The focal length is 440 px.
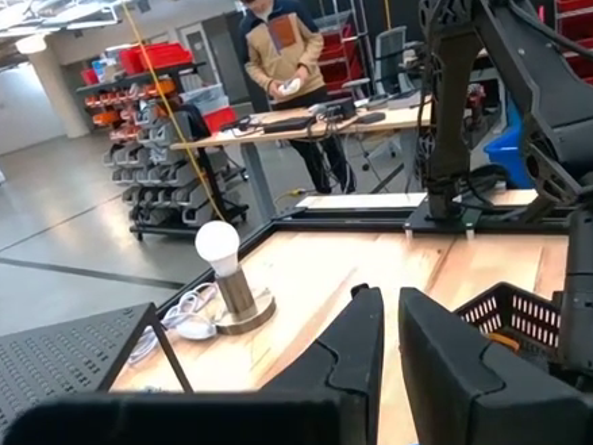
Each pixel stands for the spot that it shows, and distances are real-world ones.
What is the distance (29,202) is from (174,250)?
2.969 meters

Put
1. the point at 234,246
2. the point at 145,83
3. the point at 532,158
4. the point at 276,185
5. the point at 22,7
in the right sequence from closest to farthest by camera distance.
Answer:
1. the point at 532,158
2. the point at 234,246
3. the point at 145,83
4. the point at 276,185
5. the point at 22,7

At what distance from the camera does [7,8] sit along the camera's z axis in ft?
17.026

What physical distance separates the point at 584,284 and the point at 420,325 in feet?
0.846

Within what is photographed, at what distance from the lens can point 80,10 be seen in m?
5.255

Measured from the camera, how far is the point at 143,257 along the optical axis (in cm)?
338.9

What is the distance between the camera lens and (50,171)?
5.744 m

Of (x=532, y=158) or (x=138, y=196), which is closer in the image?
(x=532, y=158)

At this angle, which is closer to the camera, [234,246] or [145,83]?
[234,246]

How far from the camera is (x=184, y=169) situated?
318.7 centimetres

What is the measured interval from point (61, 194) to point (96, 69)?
2.567m

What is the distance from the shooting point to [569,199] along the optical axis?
272mm

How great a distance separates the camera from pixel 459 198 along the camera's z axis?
2.428 feet

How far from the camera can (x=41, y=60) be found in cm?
542.8

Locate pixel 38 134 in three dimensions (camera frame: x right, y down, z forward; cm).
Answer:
(-309.4, -105.8, 572.5)

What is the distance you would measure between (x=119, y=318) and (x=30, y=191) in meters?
5.858

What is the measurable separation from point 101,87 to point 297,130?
1714 millimetres

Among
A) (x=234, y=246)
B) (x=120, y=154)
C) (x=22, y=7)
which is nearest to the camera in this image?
(x=234, y=246)

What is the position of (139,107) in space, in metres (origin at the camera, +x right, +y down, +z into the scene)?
(-1.038, -0.769, 3.104)

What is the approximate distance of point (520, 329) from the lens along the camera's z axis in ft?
1.495

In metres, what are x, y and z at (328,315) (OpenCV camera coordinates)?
(0.046, 0.130, 0.608)

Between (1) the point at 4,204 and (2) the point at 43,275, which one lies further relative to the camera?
(1) the point at 4,204

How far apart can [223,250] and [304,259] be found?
213 mm
